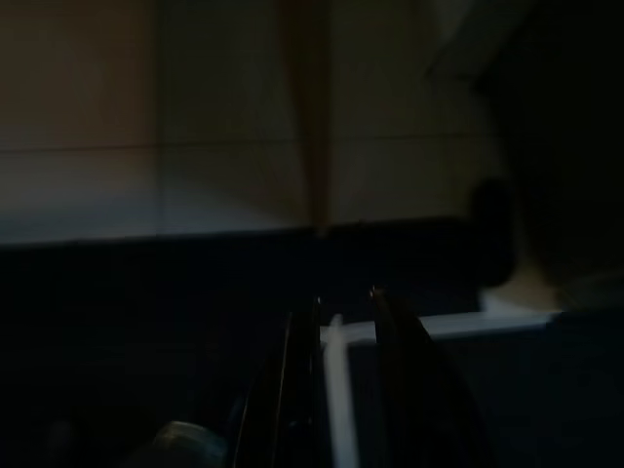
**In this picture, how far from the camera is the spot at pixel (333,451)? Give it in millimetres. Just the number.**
573

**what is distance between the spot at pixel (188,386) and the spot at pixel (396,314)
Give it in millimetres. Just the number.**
566

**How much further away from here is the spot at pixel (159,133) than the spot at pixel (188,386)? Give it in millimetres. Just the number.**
139

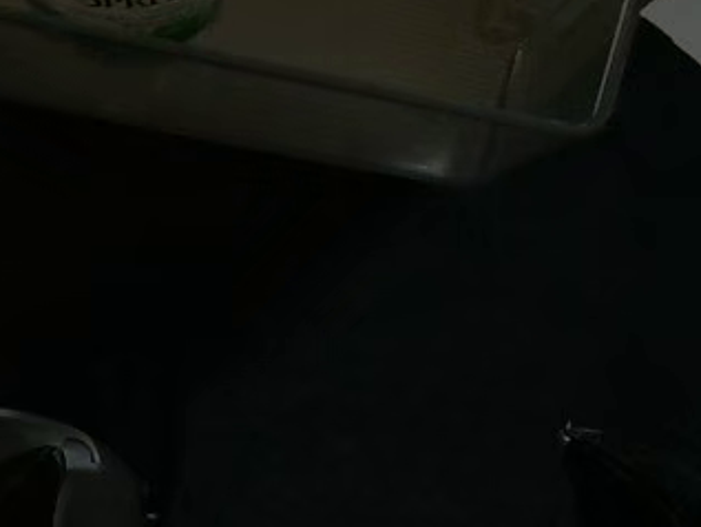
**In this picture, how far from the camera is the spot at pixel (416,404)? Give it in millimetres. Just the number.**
590

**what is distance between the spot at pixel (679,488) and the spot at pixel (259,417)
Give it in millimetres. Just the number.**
492

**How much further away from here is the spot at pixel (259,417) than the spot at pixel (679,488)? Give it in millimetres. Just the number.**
477

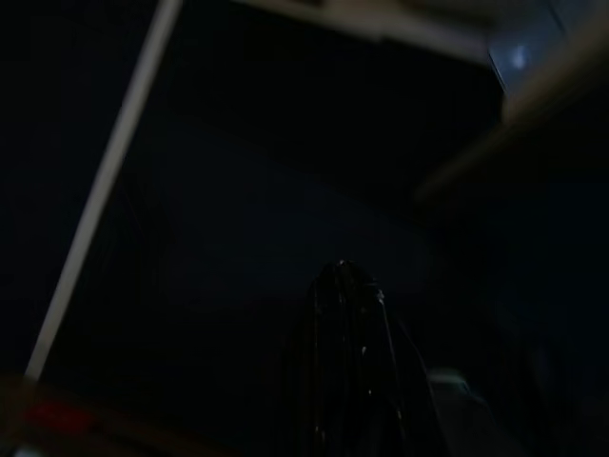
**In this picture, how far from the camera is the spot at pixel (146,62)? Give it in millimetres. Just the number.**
726

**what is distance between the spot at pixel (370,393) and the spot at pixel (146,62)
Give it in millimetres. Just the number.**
800

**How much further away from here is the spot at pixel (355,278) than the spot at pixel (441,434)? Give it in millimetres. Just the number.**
29

